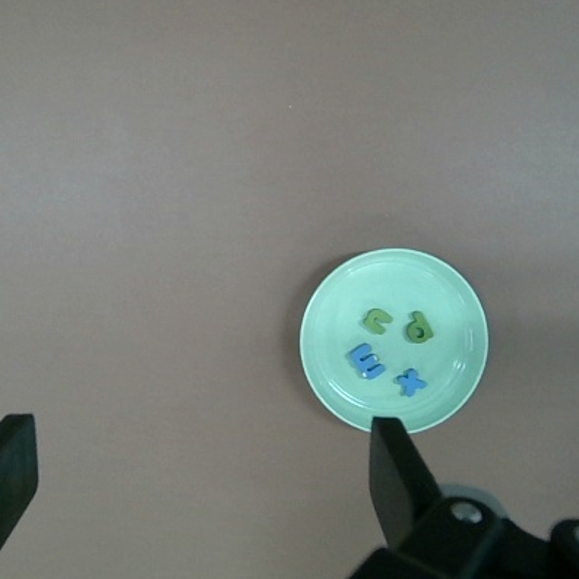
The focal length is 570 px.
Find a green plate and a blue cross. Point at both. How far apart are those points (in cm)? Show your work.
Green plate: pixel (401, 282), depth ≈ 61.8 cm
Blue cross: pixel (407, 380), depth ≈ 61.6 cm
Gap in the image plane ≈ 10.7 cm
Depth gap = 61.8 - 61.6 = 0.2 cm
Straight-line distance = √(gap in the image plane² + depth gap²) = √(10.7² + 0.2²) = 10.7 cm
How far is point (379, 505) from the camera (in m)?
0.140
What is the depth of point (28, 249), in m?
0.631
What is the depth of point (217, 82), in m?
0.623
